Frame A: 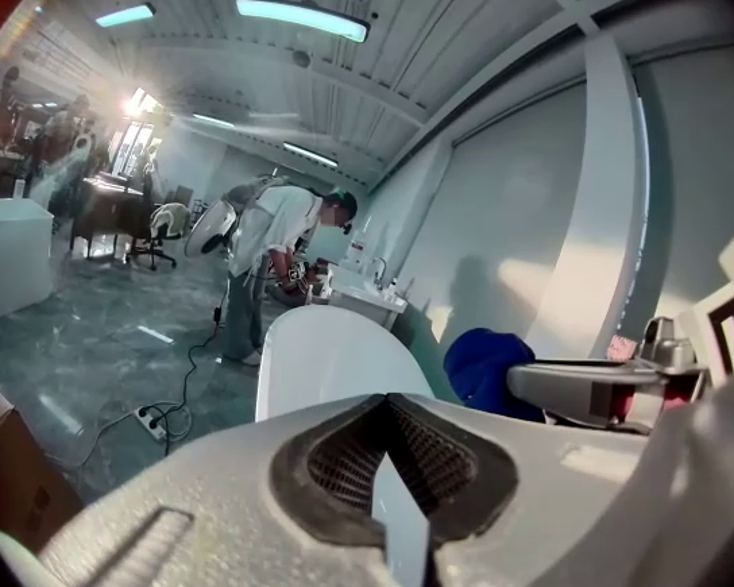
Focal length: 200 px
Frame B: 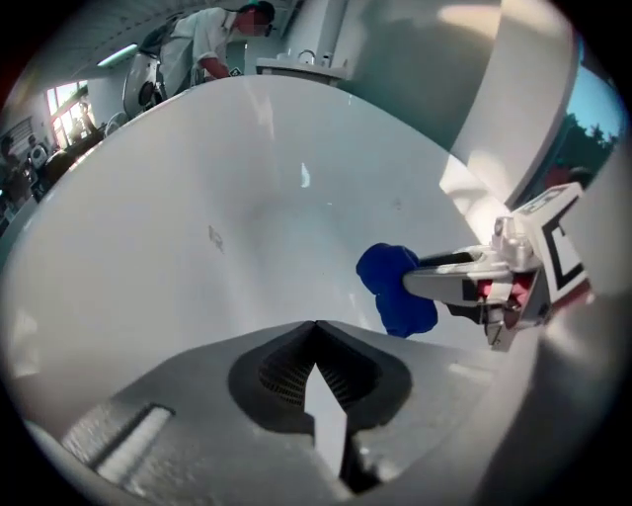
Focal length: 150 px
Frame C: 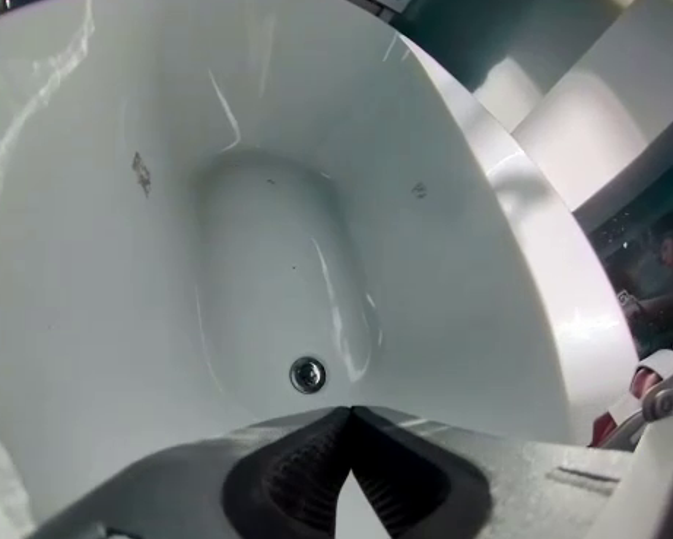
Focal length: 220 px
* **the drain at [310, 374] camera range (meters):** 0.4
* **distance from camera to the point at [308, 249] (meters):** 0.5
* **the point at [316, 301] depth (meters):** 0.5
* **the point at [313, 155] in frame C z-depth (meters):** 0.7
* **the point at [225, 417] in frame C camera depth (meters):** 0.3
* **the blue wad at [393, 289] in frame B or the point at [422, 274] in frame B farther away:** blue wad at [393, 289] in frame B
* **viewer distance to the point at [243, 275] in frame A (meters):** 1.2
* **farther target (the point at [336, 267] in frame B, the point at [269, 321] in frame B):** point at [336, 267] in frame B
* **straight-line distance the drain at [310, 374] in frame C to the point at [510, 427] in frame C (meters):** 0.4
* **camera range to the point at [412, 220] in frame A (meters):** 2.0
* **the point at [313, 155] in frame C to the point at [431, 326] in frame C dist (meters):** 0.6
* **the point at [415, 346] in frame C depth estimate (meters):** 0.4
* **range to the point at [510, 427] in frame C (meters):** 0.2
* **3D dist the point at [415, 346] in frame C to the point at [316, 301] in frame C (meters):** 0.2
